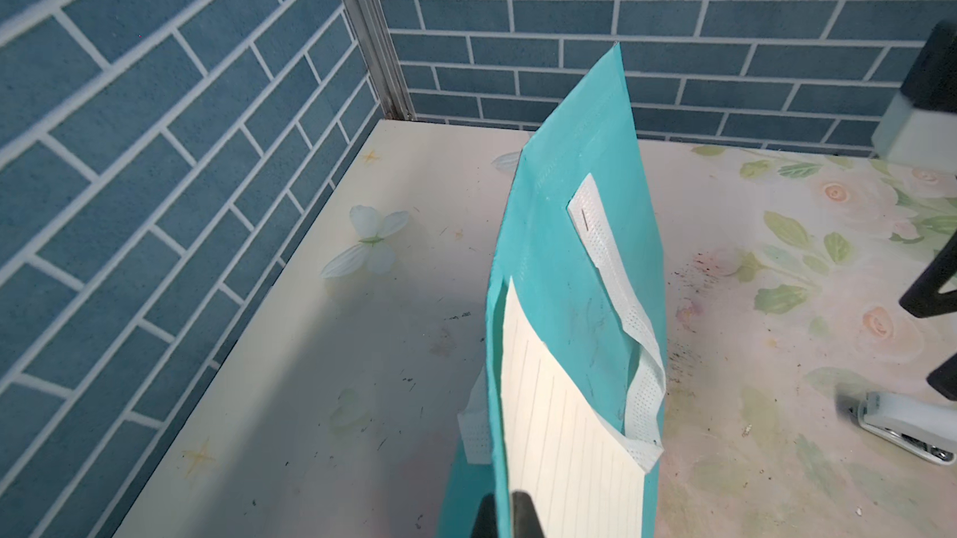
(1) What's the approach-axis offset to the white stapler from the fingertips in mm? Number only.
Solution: 134
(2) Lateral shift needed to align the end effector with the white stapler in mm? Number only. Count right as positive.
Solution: +307
